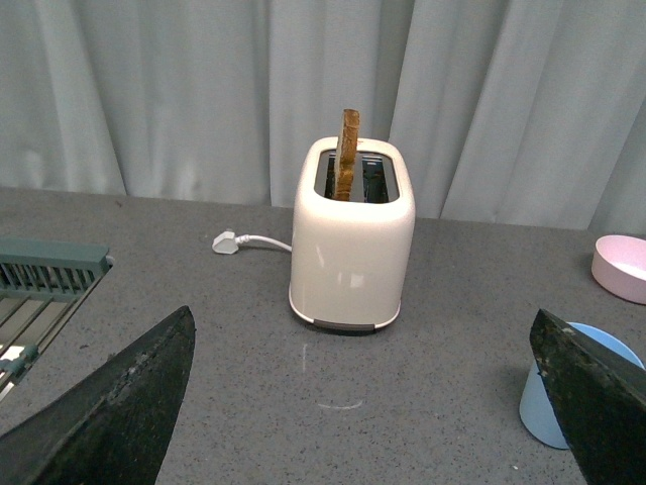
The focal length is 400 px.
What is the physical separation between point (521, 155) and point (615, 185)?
184 millimetres

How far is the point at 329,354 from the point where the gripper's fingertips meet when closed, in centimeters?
36.5

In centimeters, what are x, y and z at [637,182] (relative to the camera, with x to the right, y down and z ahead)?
(53.2, -11.2, 67.5)

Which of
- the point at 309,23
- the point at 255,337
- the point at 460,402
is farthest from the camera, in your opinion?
the point at 309,23

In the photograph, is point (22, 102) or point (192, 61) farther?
point (22, 102)

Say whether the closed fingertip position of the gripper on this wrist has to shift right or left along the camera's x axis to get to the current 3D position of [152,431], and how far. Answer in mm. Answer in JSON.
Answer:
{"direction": "left", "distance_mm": 44}

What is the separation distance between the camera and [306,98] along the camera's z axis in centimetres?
62.5

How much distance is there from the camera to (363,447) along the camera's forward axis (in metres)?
0.365

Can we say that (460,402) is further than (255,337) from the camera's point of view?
No

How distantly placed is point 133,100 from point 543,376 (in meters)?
0.721

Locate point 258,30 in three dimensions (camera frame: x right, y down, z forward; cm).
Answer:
(-9.4, -32.0, 58.9)

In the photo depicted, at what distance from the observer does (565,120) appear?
0.614 m

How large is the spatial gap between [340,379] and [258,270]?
0.213 meters

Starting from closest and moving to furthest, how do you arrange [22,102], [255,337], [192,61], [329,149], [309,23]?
[255,337] → [329,149] → [309,23] → [192,61] → [22,102]

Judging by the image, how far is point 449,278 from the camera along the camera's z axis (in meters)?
0.584

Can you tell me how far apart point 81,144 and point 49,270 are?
235 mm

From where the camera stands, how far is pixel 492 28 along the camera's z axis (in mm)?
562

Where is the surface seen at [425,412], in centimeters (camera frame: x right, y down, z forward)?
(10.2, 16.3, 39.8)

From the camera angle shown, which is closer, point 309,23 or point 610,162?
point 309,23

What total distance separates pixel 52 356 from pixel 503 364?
19.59 inches

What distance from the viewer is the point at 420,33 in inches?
21.86

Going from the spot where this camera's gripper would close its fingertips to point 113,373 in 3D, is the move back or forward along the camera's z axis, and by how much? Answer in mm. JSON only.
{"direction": "back", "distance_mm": 29}

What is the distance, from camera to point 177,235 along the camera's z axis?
63.9cm

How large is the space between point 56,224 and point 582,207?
891 millimetres

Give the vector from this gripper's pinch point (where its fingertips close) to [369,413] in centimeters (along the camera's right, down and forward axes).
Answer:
(3.6, 14.3, 29.1)

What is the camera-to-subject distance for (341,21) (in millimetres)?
564

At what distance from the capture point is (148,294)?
0.522m
